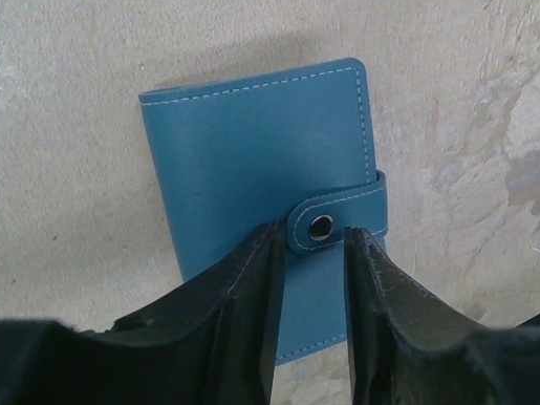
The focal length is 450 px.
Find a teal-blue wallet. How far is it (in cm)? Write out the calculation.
Position in the image: (261, 145)
Edge pixels: (171, 235), (385, 196)
Size in the image = √((385 − 171)² + (235 − 196)²) = 218 px
Actual size ≈ 7.2 cm
Depth = focal length × actual size / size in the image = 450 × 7.2 / 218 = 14.9 cm
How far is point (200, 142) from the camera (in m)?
0.136
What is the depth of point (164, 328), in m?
0.066
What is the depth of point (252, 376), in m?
0.092
